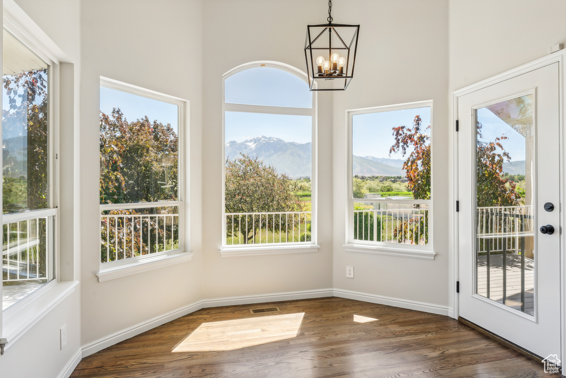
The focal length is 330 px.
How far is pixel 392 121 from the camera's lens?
11.5 ft

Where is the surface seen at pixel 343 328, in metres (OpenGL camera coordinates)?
(0.54, -1.25, -2.92)

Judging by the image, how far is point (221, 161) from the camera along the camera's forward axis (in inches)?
135

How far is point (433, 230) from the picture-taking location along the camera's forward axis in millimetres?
3268

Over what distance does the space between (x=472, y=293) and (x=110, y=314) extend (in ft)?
10.2

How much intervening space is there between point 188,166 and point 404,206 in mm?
2282

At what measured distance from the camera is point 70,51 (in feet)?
7.32

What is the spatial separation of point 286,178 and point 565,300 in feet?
8.41

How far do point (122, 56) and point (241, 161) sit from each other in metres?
1.49

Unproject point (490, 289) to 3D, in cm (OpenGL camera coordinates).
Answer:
(174, -84, -274)

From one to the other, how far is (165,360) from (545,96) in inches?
130

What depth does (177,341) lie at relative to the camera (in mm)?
2688

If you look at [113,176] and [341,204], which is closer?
[113,176]

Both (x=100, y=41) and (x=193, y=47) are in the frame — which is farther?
(x=193, y=47)

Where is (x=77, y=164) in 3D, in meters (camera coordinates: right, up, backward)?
(-1.48, 0.18, -2.34)

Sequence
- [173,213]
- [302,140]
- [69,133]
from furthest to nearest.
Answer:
[302,140] > [173,213] > [69,133]

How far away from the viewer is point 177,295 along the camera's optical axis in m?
3.15

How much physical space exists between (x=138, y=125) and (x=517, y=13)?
318 cm

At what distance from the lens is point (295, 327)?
294cm

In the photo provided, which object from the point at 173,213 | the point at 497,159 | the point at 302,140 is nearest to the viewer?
the point at 497,159

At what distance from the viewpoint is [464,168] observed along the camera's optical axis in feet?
9.82

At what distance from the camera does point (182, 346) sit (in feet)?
8.55

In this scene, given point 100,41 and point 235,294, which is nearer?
point 100,41
